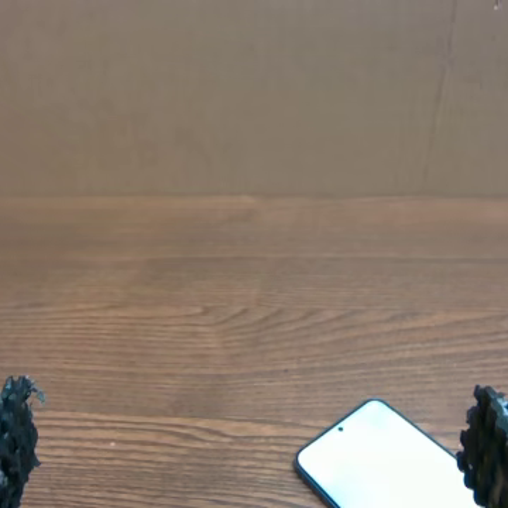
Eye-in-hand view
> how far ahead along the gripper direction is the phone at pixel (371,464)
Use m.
Roughly 0.111 metres ahead of the tips.
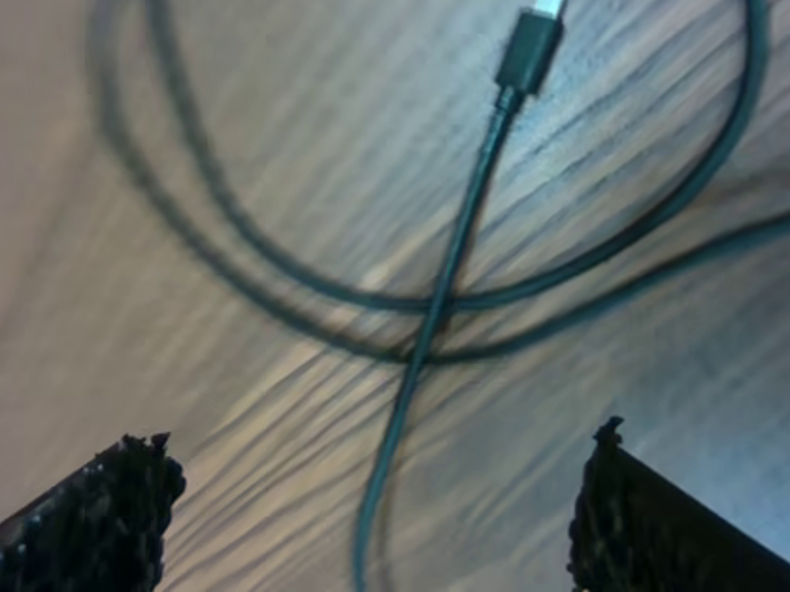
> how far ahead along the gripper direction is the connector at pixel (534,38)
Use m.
Roughly 0.096 metres ahead of the tips.
